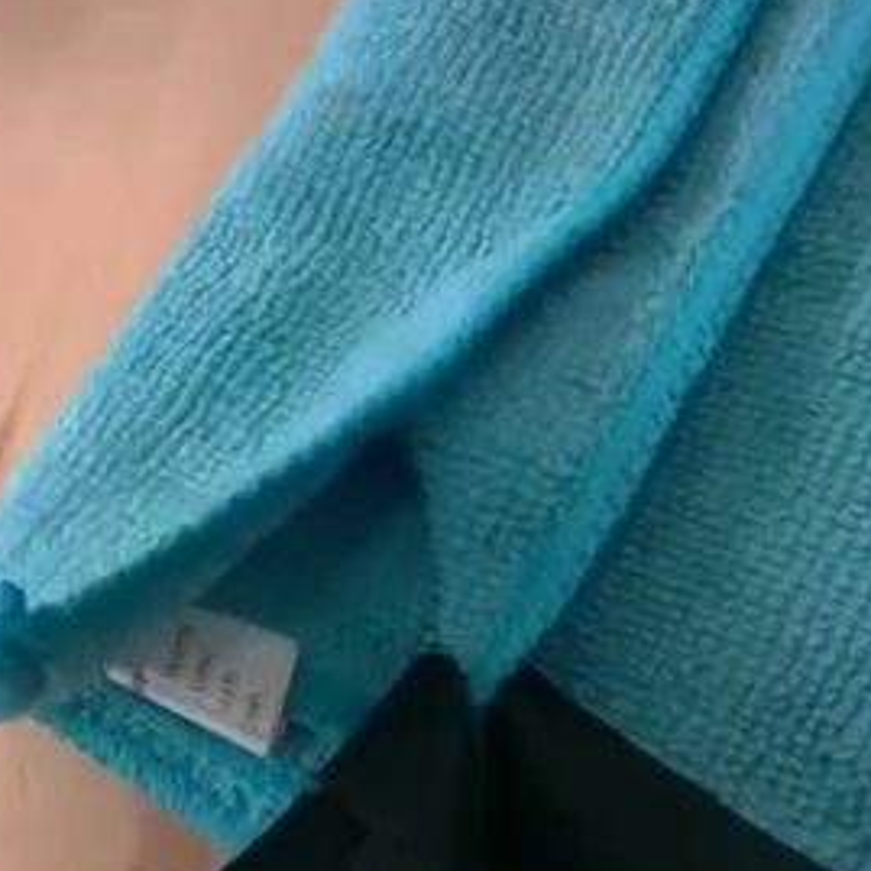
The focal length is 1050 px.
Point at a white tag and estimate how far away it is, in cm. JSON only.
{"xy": [212, 668], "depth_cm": 11.3}
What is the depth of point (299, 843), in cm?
6.7
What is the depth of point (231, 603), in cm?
11.5
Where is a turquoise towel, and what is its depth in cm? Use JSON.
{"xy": [759, 351], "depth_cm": 10.5}
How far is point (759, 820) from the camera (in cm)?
9.3
